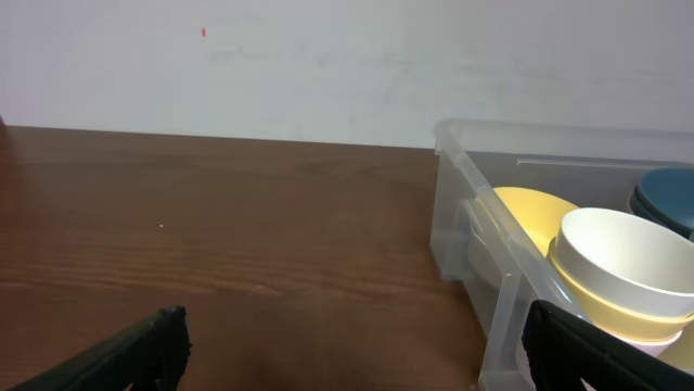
In the approach direction, what's the distance between the fingertips and the container at 579,163 (cm)?
Answer: 28.4
Give the vertical distance between the gripper's pointing direction and the yellow bowl at 637,326 in the hand-mounted camera view. Answer in cm. Use signs: + is down.
Answer: +6.8
What's the sideways correction so the jaws line up with the yellow bowl at 637,326 (cm)? Use signs: + is right.
Answer: +15.0
